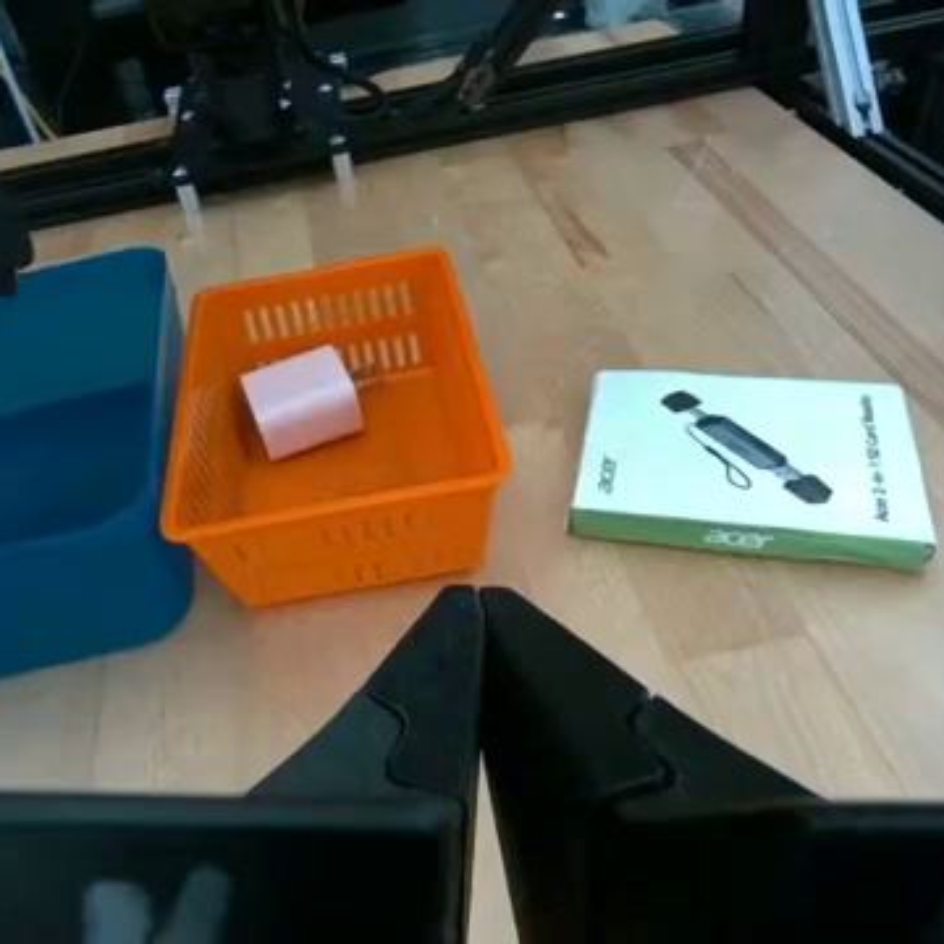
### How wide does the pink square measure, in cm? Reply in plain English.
About 4.6 cm, judging by the image.

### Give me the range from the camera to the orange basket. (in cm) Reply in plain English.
About 26.9 cm from the camera.

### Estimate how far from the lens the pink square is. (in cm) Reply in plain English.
Its depth is about 35.4 cm.

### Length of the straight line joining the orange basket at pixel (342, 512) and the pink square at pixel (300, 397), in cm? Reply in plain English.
10.0 cm or so.

